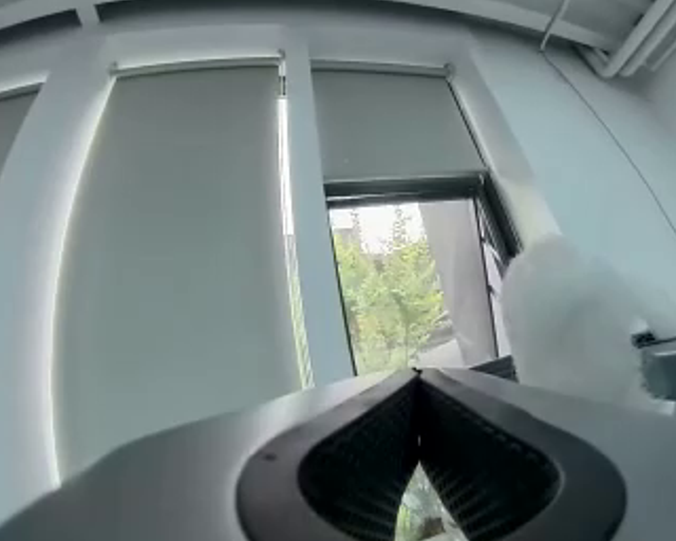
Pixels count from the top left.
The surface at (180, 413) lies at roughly 84 cm from the camera.
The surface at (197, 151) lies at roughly 110 cm from the camera.
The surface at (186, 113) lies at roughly 115 cm from the camera.
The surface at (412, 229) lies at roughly 130 cm from the camera.
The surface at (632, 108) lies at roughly 126 cm from the camera.
